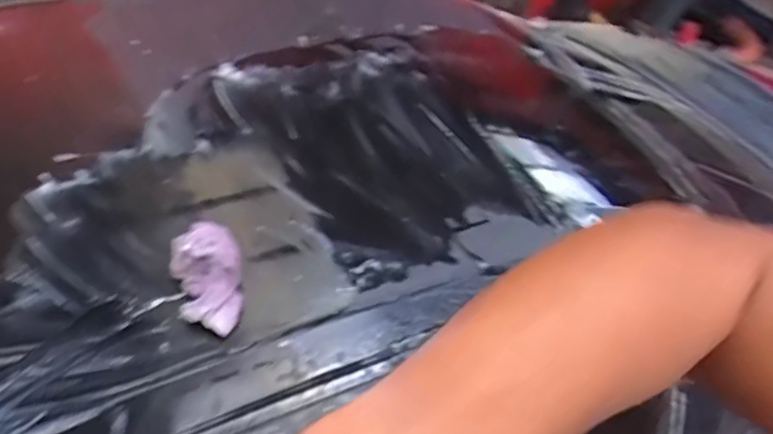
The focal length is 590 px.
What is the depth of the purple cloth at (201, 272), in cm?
65.9
